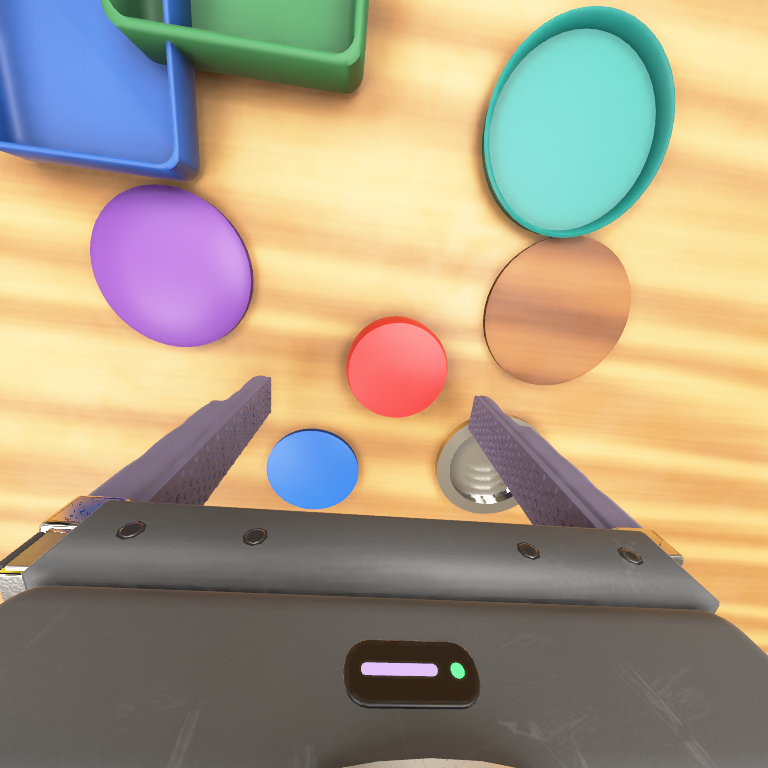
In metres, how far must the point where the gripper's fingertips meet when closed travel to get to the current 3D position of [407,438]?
0.06

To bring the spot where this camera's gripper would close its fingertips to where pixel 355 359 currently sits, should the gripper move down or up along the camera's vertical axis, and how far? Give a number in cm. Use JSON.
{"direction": "up", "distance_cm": 2.8}

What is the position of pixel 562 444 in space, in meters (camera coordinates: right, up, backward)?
(0.142, -0.048, -0.255)

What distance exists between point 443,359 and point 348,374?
2.45 inches

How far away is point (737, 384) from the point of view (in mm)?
246

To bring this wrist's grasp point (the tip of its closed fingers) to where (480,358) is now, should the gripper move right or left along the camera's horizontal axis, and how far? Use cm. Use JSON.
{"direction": "right", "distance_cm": 7.6}

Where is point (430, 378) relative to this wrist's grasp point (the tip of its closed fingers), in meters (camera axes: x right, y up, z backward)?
(0.037, 0.016, -0.002)

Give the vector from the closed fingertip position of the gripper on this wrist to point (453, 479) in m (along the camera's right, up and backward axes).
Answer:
(0.063, -0.065, -0.053)

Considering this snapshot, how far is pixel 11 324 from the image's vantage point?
208 mm

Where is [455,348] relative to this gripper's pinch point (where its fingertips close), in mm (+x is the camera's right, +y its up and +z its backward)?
(57, 38, -19)

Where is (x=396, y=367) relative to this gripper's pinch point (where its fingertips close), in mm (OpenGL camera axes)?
(15, 23, 2)

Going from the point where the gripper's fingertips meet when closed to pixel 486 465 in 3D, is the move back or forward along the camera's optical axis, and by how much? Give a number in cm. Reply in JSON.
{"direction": "forward", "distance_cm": 5.0}

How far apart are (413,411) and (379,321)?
0.06m

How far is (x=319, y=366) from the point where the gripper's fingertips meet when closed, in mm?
49

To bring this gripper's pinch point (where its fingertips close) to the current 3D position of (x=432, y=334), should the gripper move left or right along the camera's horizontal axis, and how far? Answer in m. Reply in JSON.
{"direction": "right", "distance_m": 0.038}

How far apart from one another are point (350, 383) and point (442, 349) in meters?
0.06

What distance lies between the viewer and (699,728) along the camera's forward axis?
4.3cm

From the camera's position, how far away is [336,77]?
0.16 m

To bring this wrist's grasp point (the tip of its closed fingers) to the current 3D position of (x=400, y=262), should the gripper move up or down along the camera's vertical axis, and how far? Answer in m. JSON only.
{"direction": "up", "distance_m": 0.091}

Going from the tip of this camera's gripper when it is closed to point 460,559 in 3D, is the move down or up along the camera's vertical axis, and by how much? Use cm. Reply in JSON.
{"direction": "down", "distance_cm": 2.4}
